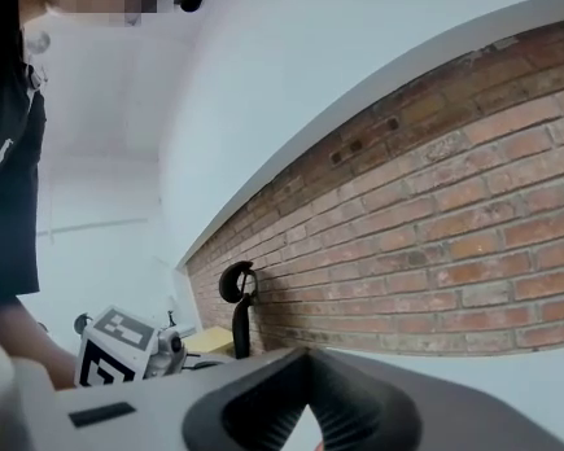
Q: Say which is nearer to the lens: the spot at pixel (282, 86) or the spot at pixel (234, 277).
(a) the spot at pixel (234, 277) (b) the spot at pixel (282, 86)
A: (b) the spot at pixel (282, 86)
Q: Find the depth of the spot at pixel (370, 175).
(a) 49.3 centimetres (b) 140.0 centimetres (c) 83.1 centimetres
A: (a) 49.3 centimetres
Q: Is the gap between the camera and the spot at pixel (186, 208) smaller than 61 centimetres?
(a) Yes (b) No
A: (b) No
